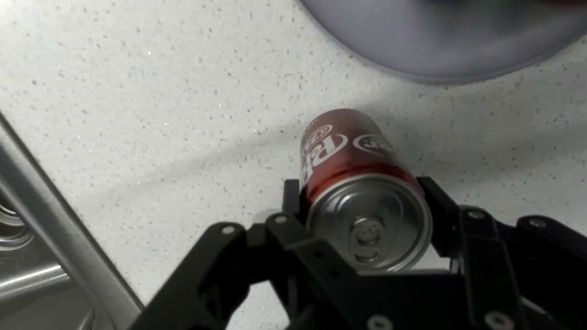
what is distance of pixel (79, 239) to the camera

29.8 cm

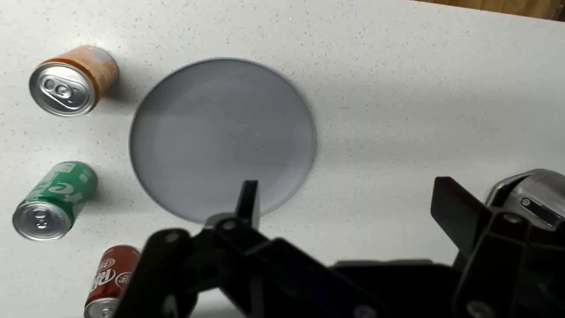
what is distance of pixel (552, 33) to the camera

53.4 cm

